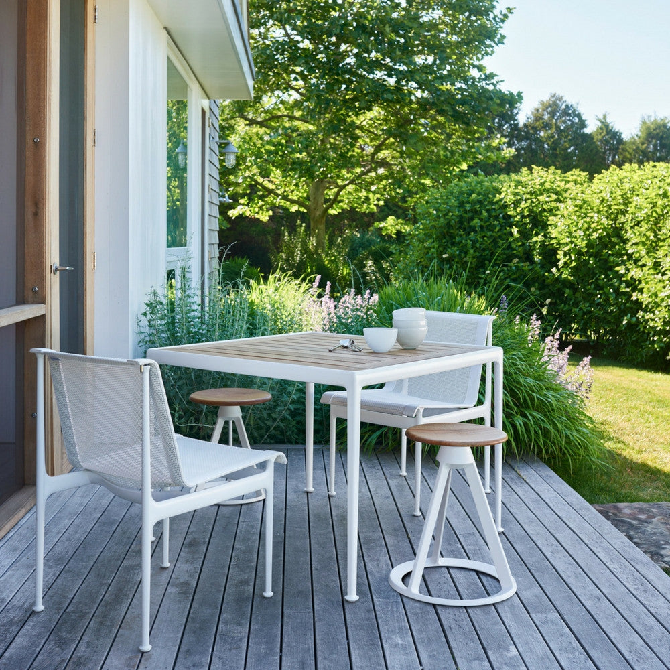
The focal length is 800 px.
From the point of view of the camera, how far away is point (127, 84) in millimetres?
4133

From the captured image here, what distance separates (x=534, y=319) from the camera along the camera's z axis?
6.22m

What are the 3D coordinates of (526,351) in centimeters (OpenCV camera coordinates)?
(121, 10, 504)

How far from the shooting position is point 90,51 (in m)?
3.97

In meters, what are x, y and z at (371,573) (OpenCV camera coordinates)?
(0.13, 0.84, 2.82)

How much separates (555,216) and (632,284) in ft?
4.23

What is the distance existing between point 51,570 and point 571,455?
126 inches

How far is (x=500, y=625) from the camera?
2434mm

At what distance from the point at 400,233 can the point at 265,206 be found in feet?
14.4

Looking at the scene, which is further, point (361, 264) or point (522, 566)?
point (361, 264)

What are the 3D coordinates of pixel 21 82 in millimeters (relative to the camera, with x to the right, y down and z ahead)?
(-1255, -1008, 3189)

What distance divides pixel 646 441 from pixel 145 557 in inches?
186

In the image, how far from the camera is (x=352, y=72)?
13250 mm

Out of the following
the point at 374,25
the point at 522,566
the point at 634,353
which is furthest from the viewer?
the point at 374,25

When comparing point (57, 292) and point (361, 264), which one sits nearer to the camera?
point (57, 292)

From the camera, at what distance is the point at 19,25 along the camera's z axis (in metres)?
3.14

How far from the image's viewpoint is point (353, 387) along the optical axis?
2514mm

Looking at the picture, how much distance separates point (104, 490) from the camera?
380cm

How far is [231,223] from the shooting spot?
21.0 m

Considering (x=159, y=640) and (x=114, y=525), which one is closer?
(x=159, y=640)

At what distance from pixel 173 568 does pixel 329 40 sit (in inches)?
484

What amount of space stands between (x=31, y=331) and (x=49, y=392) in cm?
31

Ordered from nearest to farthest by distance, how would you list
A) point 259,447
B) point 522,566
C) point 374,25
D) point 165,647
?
point 165,647, point 522,566, point 259,447, point 374,25
